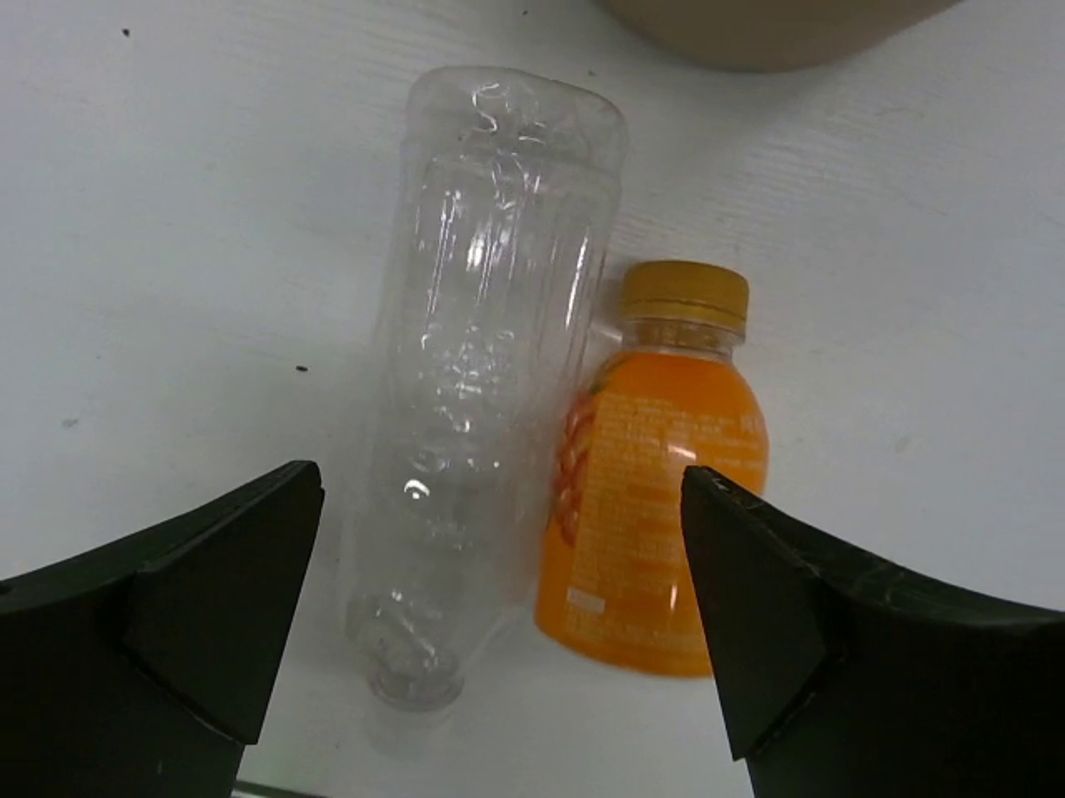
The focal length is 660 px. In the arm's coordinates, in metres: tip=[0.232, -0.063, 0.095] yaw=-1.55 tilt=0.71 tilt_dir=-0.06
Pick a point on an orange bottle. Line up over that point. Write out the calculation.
Orange bottle: at (668, 406)
Spot straight below the gripper: (493, 427)
Gap right in the image ~ 0.049 m
Gap up in the image ~ 0.010 m
Image right, in the arm's axes = (cos(yaw), sin(yaw)) = (cos(-1.55), sin(-1.55)) = (0.021, -1.000)
Image up, in the arm's axes = (-sin(yaw), cos(yaw)) = (1.000, 0.021)
Move = gap right * image right + gap up * image up = 0.049 * (0.021, -1.000) + 0.010 * (1.000, 0.021) = (0.011, -0.049) m
Target = tip + move = (0.232, -0.063) + (0.011, -0.049) = (0.243, -0.112) m
Distance to move = sqrt(0.011**2 + (-0.049)**2) = 0.050 m
Lined up to begin with (within 0.02 m)? 0.050 >= 0.02, so no
